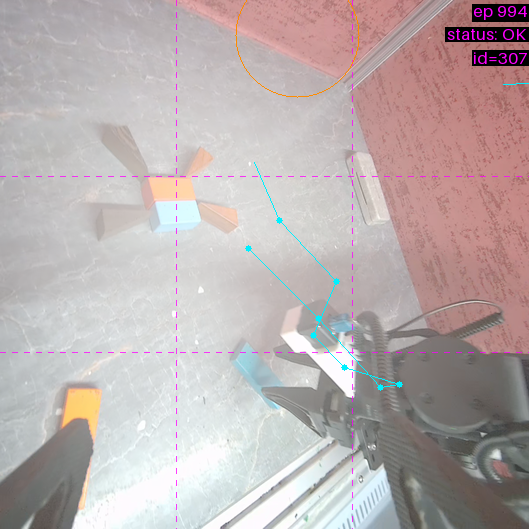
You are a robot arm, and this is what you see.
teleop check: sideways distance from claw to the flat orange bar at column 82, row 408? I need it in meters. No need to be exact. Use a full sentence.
Seen from the wrist camera, the flat orange bar at column 82, row 408 is offset from the fingertips by 0.14 m left.
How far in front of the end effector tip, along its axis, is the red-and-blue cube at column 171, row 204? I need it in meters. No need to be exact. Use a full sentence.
The forward distance from the fingertips along the gripper's pointing direction to the red-and-blue cube at column 171, row 204 is 0.30 m.
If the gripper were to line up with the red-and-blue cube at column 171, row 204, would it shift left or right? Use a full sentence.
The lateral correction needed for the red-and-blue cube at column 171, row 204 is to the left.
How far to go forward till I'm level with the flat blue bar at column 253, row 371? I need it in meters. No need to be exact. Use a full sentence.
Moving straight along its axis, the tool tip reaches the level of the flat blue bar at column 253, row 371 after 0.22 m.
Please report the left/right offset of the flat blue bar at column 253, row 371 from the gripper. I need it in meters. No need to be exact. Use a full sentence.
Laterally, the flat blue bar at column 253, row 371 lies away from the gripper tips by 0.02 m right.
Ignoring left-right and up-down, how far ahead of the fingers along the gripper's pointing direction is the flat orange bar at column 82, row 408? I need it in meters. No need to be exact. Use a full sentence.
Along the tool axis, the flat orange bar at column 82, row 408 sits beyond the tool tip by 0.12 m.
